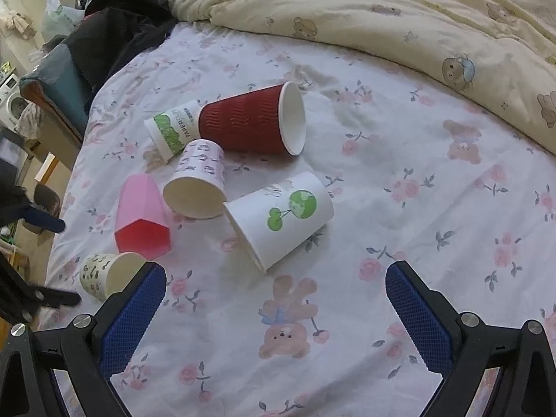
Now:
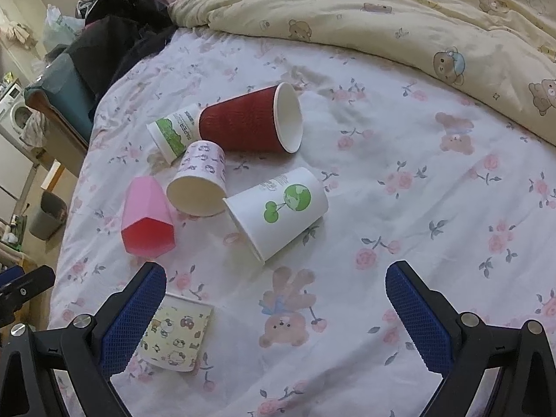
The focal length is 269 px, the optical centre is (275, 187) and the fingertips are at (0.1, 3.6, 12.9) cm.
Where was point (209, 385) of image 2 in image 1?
[205, 395]
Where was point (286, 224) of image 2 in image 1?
[290, 231]
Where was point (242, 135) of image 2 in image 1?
[244, 135]
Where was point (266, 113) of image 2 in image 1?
[270, 113]
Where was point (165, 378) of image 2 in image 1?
[160, 387]
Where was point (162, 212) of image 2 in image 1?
[158, 213]
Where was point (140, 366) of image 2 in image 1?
[133, 372]
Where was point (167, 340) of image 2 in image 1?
[162, 347]
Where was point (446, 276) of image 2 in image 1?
[451, 290]
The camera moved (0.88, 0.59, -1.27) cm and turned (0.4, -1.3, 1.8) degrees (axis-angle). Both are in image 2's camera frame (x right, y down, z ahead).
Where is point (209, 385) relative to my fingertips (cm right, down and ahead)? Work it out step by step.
Same point in image 1: (205, 395)
Lens distortion: too large to triangulate
Depth ≈ 19.5 cm
Right of the camera ≈ -6.2 cm
Down from the camera ≈ 18.4 cm
Offset = (right, down, depth) − fingertips = (-6.2, 18.4, 19.5) − (0.1, 3.6, 12.9) = (-6.3, 14.8, 6.6) cm
Between the fingers? no
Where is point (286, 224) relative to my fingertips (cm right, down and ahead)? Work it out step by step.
Same point in image 1: (290, 231)
Lens distortion: small
Corrected for the turn = (290, 231) rotated by (-0.4, 1.3, -1.8) degrees = (298, 232)
Shift in x = 298 − 286 = 12 px
Pixels from centre = 298 − 275 = 23 px
Depth = (focal length × move right − pixels from centre × move ahead) / shift = (269 × 0.88 − 23 × (-1.27)) / 12 = (236.72 − (-29.21)) / 12 = 265.93 / 12 = 22.2 cm
Right of the camera = (x − centre x) × depth / focal length = (286 − 275) × 22.2 / 269 = 0.9 cm
Down from the camera = (y − centre y) × depth / focal length = (224 − 187) × 22.2 / 269 = 3.1 cm
Offset = (right, down, depth) − fingertips = (0.9, 3.1, 22.2) − (0.1, 3.6, 12.9) = (0.8, -0.5, 9.3) cm
Between the fingers? no
